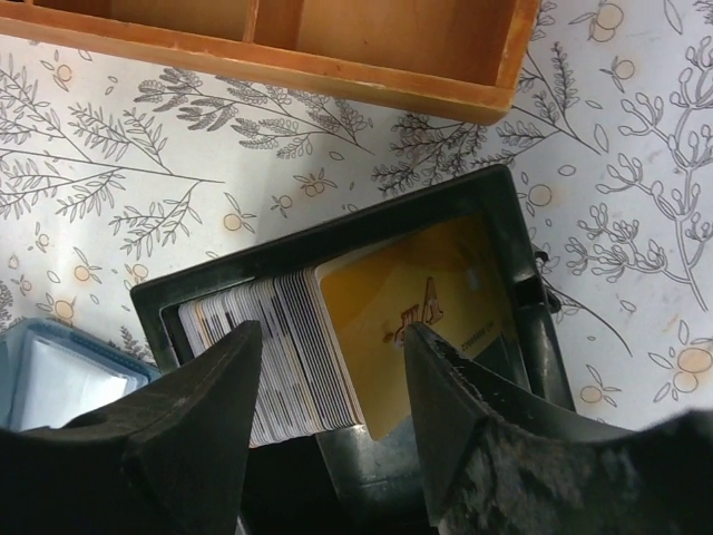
If you measured from the camera, would the spot at pixel [574, 495] or the spot at pixel [579, 226] be closer?
Answer:
spot at pixel [574, 495]
Camera-to-spot at pixel [559, 154] range (centimeters)? Leave out the unit.
Answer:
19.6
The spot at pixel [677, 359] or the spot at pixel [499, 224]: which one is nearer the camera?
Answer:
spot at pixel [499, 224]
